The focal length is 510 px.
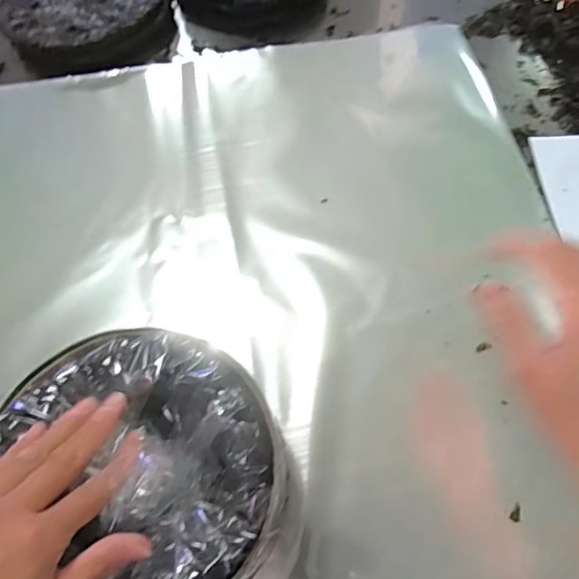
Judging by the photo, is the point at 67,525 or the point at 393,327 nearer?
the point at 67,525

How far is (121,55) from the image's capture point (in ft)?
2.12

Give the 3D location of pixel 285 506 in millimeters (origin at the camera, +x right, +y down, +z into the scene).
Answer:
(-2, 169, 397)

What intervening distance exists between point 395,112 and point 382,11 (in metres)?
0.18

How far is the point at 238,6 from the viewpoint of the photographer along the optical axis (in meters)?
0.63

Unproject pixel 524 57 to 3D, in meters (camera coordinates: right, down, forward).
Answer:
(0.292, -0.289, 0.605)

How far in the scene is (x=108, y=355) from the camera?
1.179ft

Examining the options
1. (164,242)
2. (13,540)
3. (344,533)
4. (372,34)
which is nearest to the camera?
(13,540)

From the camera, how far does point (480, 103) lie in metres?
0.58

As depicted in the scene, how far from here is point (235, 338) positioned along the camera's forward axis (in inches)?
19.05

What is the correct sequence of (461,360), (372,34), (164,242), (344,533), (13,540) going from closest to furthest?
(13,540) → (344,533) → (461,360) → (164,242) → (372,34)

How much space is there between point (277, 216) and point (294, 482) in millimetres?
249

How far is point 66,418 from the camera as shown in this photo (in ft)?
1.10

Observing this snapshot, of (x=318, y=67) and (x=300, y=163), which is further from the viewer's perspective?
(x=318, y=67)

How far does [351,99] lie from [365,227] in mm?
177

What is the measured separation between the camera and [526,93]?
22.90 inches

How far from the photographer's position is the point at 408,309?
18.18 inches

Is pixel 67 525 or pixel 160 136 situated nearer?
pixel 67 525

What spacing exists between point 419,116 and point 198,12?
0.33m

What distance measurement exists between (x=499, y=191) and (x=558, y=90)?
0.572ft

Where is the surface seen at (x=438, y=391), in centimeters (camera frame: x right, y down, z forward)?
(13.1, 8.9, 43.5)

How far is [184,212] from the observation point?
0.53 meters

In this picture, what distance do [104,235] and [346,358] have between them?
0.28 m
